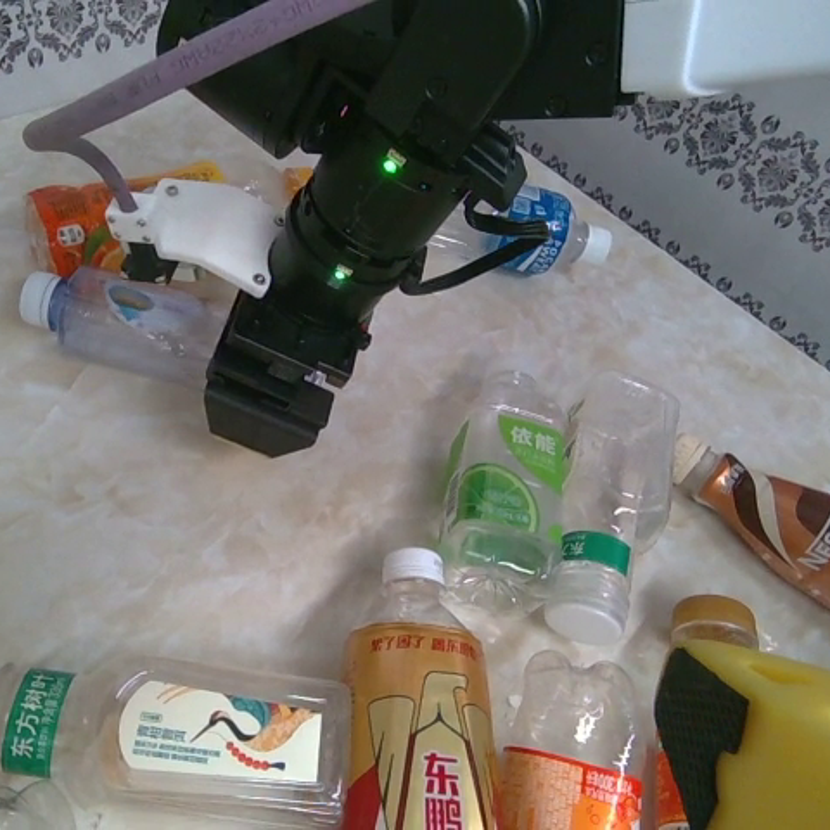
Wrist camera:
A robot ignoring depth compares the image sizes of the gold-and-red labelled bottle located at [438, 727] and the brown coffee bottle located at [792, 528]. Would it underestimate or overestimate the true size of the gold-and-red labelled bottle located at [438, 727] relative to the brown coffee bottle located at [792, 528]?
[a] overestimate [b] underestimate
a
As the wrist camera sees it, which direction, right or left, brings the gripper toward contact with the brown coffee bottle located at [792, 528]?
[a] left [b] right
b
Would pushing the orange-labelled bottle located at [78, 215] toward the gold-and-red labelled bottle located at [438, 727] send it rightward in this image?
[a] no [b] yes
b
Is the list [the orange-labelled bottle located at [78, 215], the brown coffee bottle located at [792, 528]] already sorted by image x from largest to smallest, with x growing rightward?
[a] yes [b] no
b
